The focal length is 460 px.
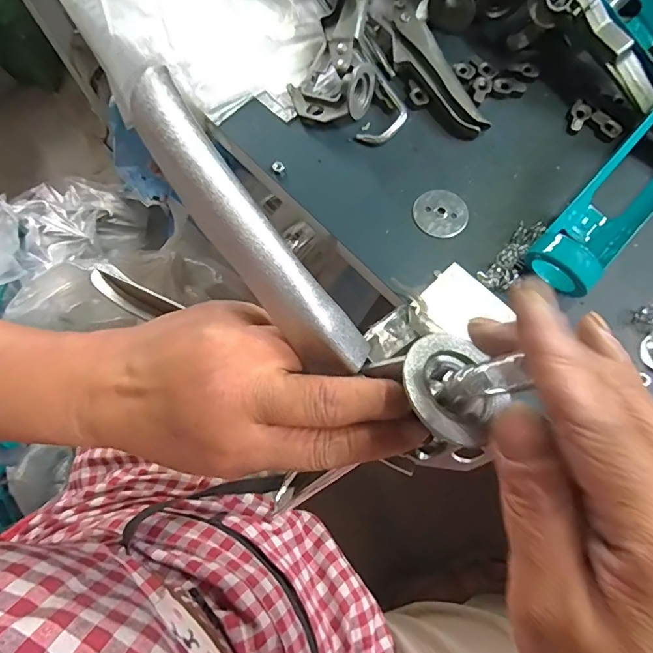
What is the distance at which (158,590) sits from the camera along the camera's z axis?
300mm

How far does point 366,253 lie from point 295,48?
0.224 m

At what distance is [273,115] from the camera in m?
0.440

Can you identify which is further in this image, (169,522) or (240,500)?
(240,500)

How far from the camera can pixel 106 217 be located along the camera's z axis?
39.22 inches

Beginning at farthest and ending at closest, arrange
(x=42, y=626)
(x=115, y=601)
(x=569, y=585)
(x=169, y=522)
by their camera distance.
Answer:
(x=169, y=522)
(x=115, y=601)
(x=42, y=626)
(x=569, y=585)

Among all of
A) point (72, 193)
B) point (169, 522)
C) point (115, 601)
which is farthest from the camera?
point (72, 193)

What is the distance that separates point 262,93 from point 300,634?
0.472 metres

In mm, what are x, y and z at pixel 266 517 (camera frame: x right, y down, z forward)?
(-59, 186, 449)

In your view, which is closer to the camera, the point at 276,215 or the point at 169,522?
the point at 169,522

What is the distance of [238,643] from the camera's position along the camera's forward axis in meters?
0.328

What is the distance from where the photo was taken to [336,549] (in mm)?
461

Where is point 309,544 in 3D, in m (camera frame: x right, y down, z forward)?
(-0.017, 0.220, 0.465)

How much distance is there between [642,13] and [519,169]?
18.0 cm

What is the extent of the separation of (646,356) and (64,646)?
0.413 m

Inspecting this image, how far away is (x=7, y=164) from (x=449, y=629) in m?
1.519

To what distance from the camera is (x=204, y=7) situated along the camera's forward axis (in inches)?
18.31

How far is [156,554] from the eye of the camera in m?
0.356

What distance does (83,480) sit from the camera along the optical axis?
1.578 feet

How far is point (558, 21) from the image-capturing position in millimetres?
426

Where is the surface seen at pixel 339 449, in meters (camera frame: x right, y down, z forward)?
(0.005, 0.048, 0.180)

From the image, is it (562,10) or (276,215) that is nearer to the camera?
(562,10)
